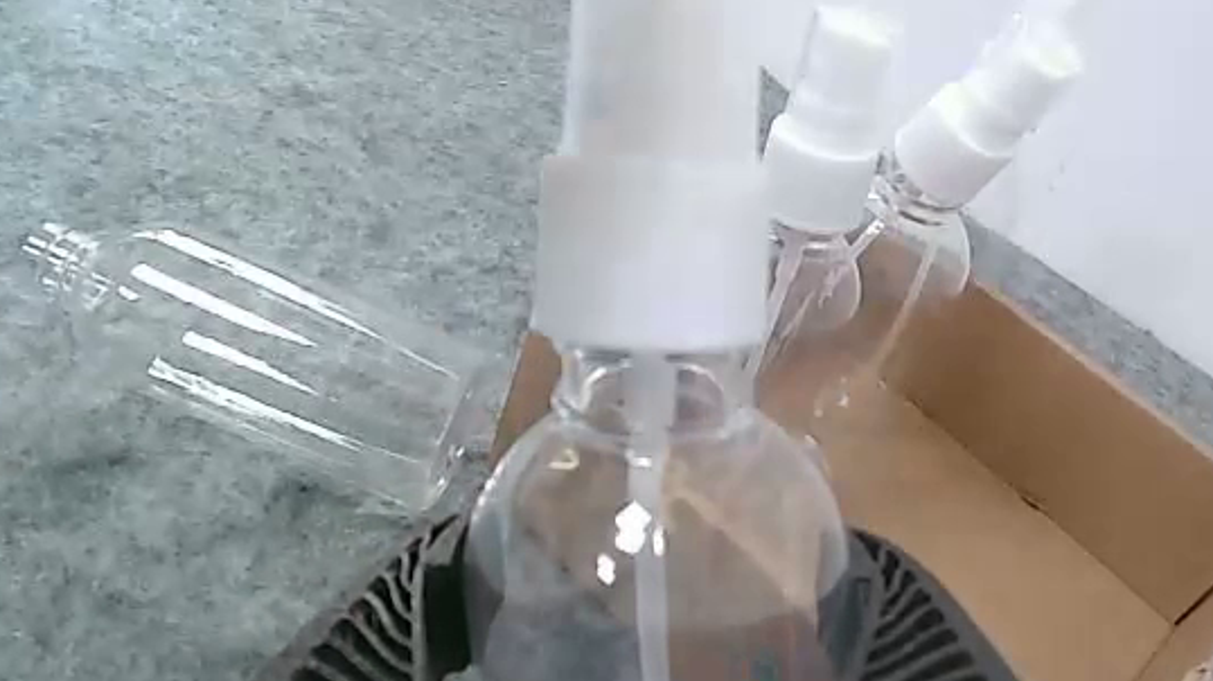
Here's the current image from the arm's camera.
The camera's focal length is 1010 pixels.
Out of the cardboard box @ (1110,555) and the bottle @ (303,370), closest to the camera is the bottle.
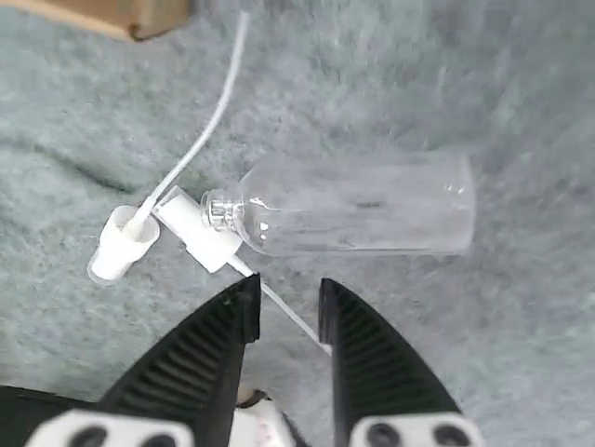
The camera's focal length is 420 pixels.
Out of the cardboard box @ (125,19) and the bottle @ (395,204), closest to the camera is the cardboard box.
